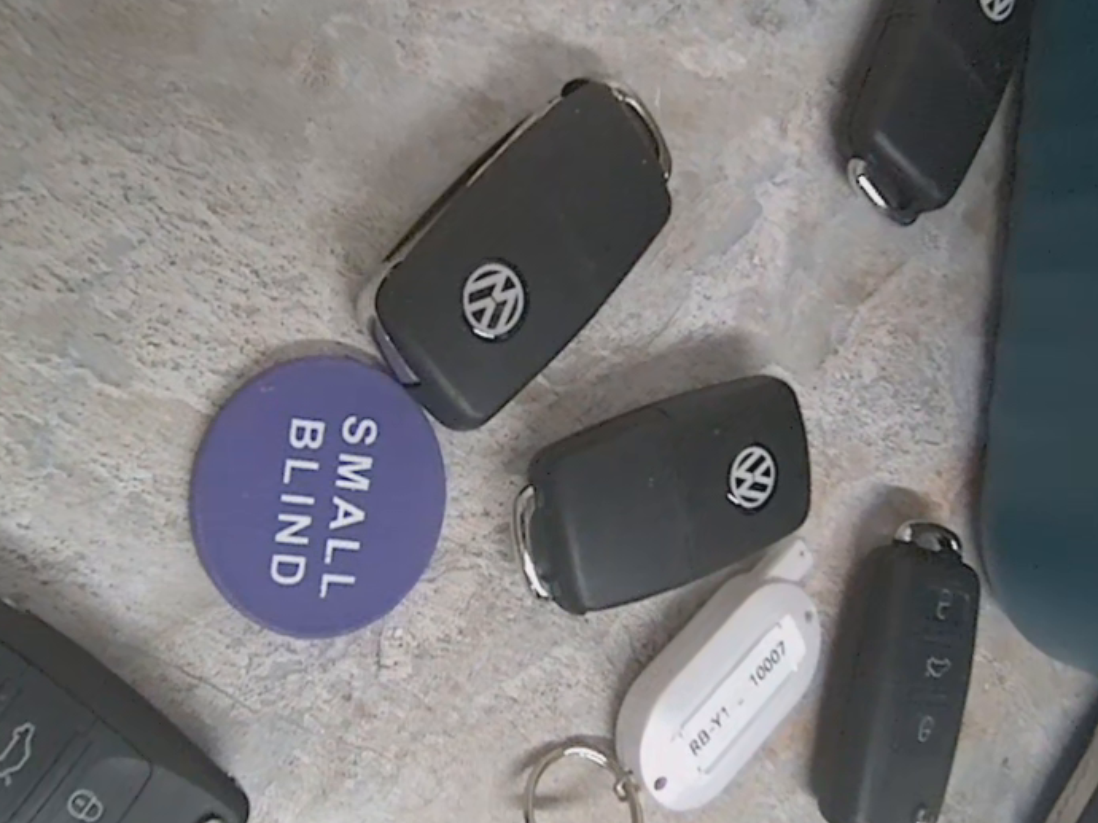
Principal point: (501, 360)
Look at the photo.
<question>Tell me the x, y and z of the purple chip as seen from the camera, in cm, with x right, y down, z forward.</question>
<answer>(-2.6, 0.7, 18.7)</answer>
